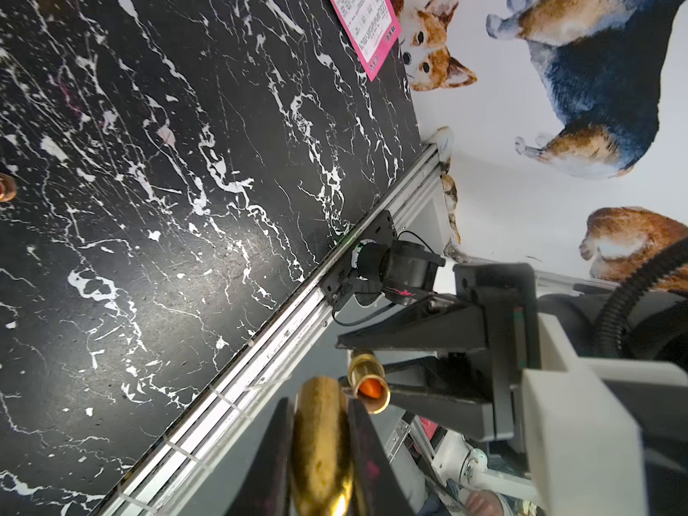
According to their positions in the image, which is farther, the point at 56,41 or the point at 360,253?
the point at 360,253

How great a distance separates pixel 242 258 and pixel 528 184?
0.538 meters

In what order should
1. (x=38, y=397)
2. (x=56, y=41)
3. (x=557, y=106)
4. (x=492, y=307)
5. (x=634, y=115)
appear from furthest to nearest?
(x=557, y=106) > (x=634, y=115) > (x=38, y=397) > (x=56, y=41) > (x=492, y=307)

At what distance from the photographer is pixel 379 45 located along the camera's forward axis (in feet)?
1.523

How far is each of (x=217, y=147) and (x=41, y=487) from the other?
367 millimetres

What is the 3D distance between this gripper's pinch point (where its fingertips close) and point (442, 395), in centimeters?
8.4

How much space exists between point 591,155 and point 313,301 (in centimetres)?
49.2

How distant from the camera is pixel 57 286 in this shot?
24.8cm

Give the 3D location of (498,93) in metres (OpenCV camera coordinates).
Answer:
(0.262, -0.264, 0.505)

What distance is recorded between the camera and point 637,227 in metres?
0.503

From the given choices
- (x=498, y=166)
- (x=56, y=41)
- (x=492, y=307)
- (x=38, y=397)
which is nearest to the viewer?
(x=492, y=307)

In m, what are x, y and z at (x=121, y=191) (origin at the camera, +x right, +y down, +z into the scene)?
(-0.218, -0.061, 0.268)

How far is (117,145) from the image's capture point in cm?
25.9

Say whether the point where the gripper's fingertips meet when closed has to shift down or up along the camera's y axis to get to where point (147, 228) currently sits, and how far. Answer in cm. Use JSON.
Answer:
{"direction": "up", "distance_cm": 7.7}

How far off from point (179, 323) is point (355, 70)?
0.418 metres

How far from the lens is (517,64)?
464 mm

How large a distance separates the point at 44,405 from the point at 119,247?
0.502 ft

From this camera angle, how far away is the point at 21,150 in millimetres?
216

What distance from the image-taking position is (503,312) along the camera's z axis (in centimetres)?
14.8

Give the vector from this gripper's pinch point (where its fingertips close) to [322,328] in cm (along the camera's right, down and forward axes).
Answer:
(-3.2, 6.3, 39.5)

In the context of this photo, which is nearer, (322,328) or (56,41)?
(56,41)

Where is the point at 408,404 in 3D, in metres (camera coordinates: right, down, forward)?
(0.034, 0.073, 0.157)

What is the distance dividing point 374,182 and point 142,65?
36.1 cm

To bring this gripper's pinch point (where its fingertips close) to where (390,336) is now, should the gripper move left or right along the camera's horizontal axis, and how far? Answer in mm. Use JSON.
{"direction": "right", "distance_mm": 30}

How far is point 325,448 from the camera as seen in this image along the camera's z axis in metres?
0.072

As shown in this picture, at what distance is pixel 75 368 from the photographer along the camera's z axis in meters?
0.268

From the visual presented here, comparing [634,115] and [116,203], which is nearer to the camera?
[116,203]
